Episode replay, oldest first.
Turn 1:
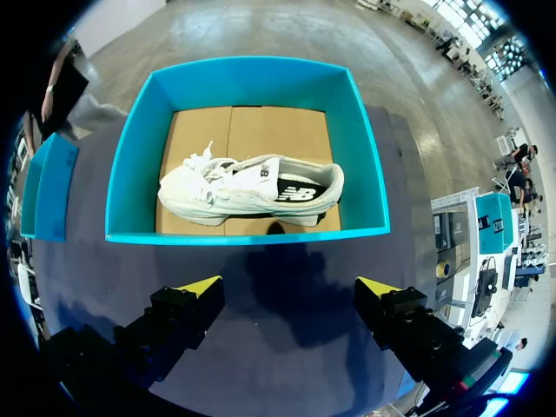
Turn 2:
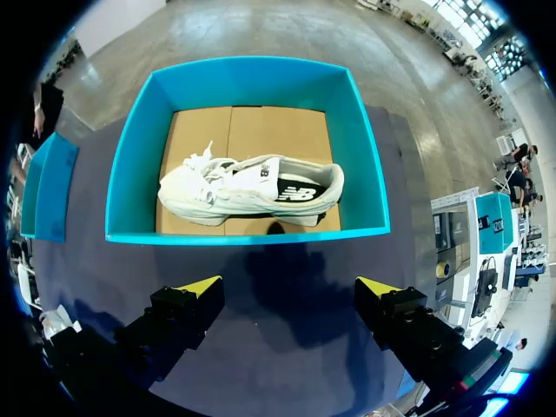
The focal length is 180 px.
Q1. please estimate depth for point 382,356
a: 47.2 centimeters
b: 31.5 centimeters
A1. b

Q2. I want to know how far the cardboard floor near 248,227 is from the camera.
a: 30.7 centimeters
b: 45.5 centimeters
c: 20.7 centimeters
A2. a

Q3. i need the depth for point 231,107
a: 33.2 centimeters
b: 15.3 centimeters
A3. a

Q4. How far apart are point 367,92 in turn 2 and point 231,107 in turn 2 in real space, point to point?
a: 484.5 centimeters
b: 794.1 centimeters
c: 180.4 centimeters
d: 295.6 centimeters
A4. c

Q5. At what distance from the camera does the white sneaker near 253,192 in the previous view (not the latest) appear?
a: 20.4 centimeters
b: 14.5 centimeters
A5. a

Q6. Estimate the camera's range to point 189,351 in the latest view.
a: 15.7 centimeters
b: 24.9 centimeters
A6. b

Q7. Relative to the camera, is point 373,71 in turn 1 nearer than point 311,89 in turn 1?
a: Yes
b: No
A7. b

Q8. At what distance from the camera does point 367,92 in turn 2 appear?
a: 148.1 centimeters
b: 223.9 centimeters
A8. a

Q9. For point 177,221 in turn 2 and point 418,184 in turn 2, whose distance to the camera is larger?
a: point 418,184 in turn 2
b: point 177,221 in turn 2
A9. a

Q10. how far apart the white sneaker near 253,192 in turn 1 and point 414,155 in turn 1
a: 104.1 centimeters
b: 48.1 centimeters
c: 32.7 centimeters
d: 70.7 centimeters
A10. b

